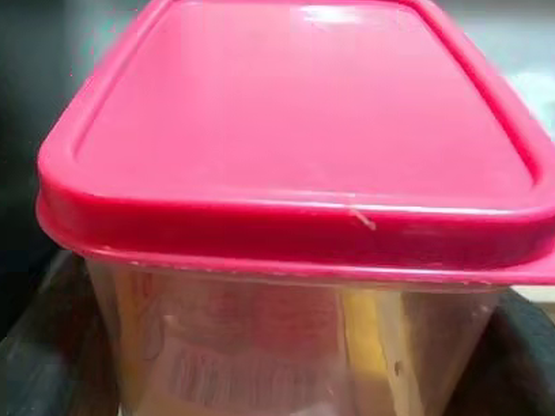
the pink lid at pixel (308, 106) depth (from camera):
7.8 cm
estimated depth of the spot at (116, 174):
5.9 cm
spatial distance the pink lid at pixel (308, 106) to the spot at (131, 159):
2.7 cm
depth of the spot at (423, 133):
7.1 cm
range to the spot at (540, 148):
6.8 cm
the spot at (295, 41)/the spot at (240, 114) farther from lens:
the spot at (295, 41)
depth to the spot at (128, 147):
6.4 cm
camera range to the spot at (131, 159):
6.2 cm
